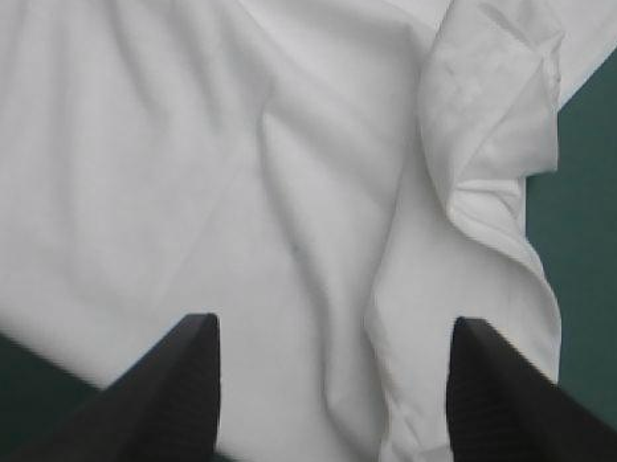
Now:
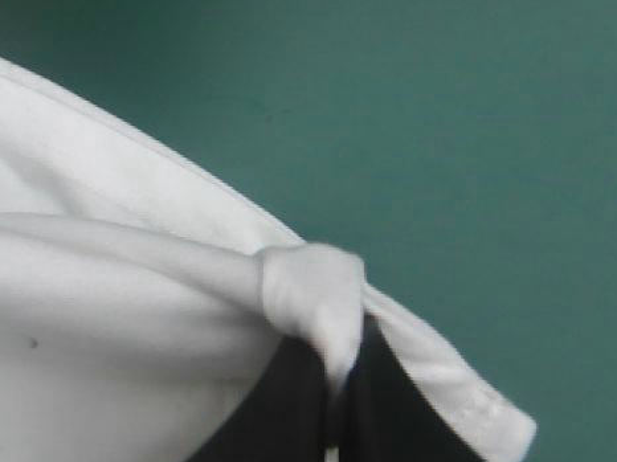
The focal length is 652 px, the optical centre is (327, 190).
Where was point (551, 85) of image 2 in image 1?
out of view
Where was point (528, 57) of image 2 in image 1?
out of view
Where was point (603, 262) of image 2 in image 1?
out of view
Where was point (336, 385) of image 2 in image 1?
on the gripper
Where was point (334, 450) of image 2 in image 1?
on the gripper
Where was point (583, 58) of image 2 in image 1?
out of view
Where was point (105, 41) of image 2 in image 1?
out of view
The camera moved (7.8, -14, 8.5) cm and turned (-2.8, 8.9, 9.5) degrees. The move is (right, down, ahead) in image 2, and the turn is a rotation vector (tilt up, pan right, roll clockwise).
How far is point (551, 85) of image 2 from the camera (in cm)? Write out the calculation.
Match in image 1: out of view, so can't triangulate
Depth ≈ 24.0 cm
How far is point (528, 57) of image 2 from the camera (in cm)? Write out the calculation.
Match in image 1: out of view, so can't triangulate
Depth ≈ 24.1 cm
